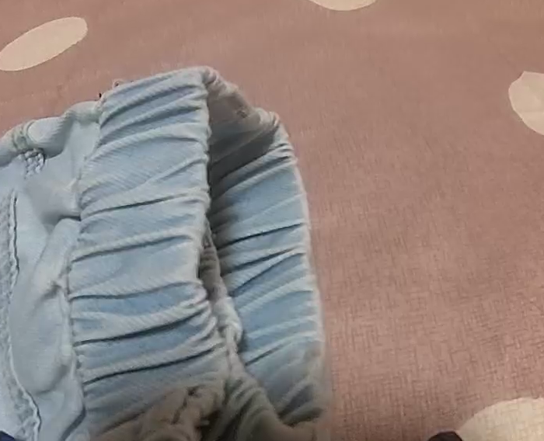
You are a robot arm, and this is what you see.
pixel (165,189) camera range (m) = 0.092
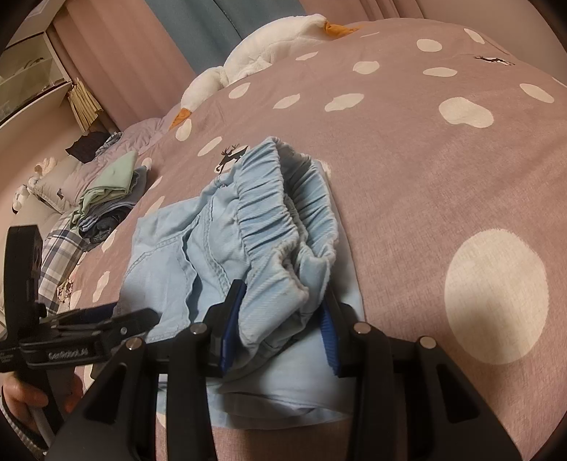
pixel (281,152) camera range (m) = 0.131
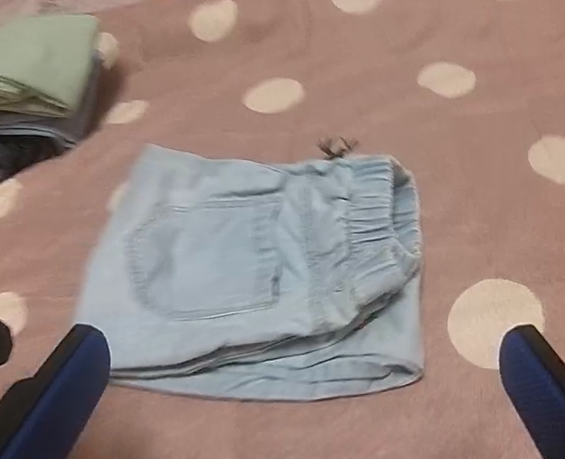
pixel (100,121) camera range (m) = 0.558
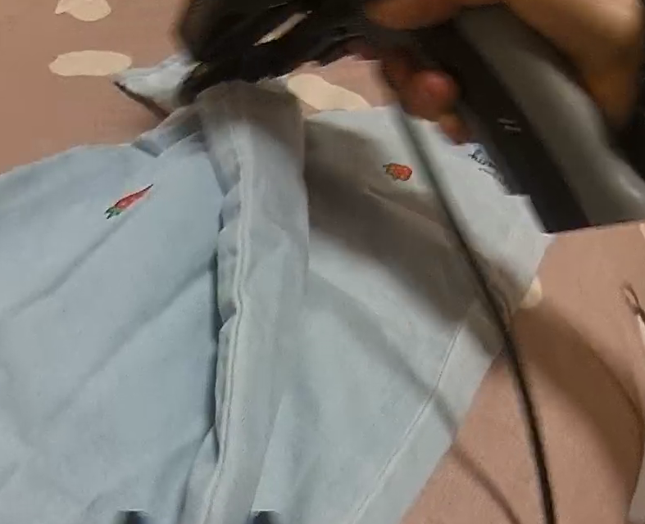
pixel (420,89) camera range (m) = 0.149
